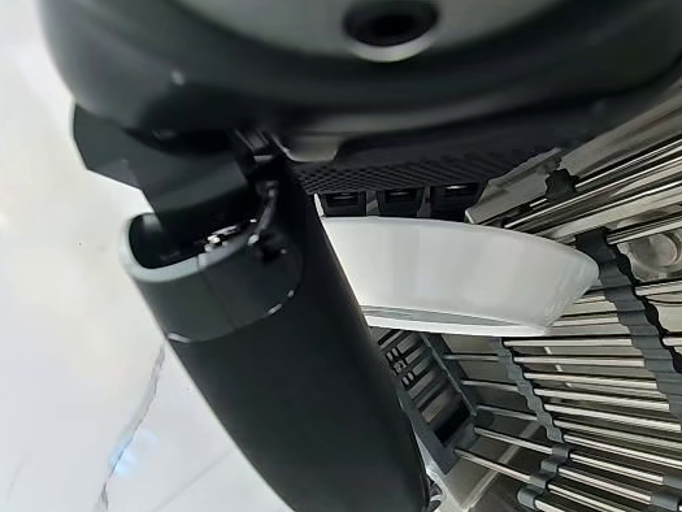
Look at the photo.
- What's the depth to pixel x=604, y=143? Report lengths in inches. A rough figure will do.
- 7 in or so.
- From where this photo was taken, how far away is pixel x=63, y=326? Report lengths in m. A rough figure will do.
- The depth is 0.40 m.
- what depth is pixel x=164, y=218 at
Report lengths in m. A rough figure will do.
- I'd estimate 0.06 m.
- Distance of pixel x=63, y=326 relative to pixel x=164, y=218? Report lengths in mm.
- My estimate is 441 mm.
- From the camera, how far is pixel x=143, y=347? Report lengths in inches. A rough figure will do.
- Approximately 17 in.
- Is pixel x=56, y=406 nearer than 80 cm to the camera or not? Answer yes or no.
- yes
